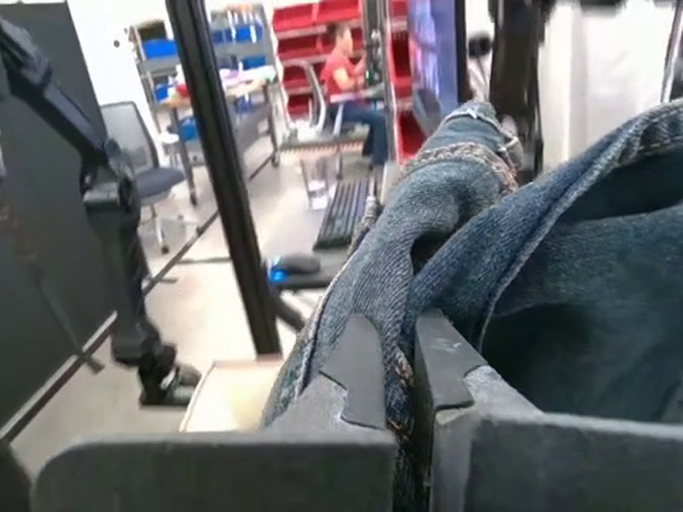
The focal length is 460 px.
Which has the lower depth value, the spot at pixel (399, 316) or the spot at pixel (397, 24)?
The spot at pixel (399, 316).
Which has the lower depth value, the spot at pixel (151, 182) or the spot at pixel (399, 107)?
The spot at pixel (399, 107).
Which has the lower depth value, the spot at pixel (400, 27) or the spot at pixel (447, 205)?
The spot at pixel (447, 205).
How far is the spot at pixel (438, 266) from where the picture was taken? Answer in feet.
0.4 feet.
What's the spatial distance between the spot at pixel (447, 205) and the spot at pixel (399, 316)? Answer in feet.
0.1 feet.
